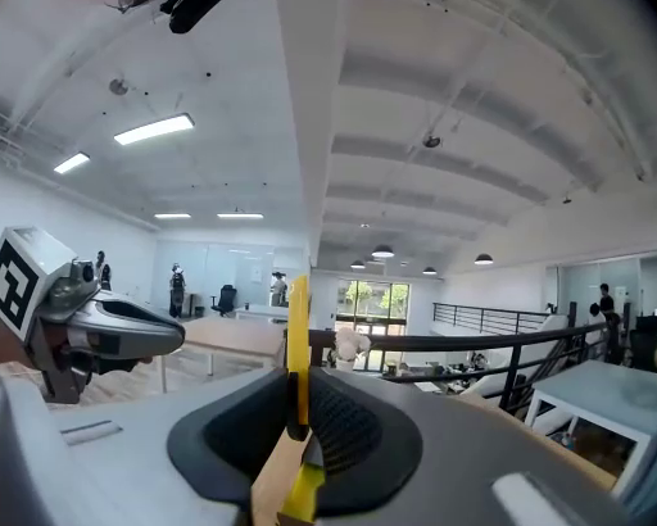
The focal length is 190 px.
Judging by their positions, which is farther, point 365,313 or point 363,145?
point 365,313

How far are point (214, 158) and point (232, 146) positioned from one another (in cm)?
61.4

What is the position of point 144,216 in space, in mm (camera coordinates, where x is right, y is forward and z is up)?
(-5563, 4273, 1515)

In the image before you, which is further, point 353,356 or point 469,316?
point 469,316

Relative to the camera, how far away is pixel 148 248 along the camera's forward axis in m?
4.533

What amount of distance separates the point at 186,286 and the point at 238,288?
163.9 centimetres

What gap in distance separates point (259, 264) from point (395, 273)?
5033 millimetres

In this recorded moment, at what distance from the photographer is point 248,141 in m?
2.970

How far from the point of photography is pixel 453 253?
6845 millimetres

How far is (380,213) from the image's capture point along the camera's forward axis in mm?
5523

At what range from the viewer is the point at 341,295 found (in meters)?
7.591

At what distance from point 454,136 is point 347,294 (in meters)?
6.118

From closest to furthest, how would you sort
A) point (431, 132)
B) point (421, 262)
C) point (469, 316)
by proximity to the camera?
point (431, 132) < point (469, 316) < point (421, 262)

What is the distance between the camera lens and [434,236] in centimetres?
617.1

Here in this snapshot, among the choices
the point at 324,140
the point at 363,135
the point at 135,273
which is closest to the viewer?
the point at 324,140

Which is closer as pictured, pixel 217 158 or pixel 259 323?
pixel 259 323

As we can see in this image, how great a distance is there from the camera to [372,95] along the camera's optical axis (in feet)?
6.991

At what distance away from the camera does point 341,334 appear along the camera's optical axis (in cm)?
56.2

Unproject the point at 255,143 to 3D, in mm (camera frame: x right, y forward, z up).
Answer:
(-1248, 3024, 2195)

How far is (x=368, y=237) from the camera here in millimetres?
6881

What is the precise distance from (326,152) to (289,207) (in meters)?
4.543

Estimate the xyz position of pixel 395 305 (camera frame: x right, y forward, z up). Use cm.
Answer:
(278.9, 779.6, -174.4)

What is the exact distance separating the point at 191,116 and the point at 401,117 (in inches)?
126.11
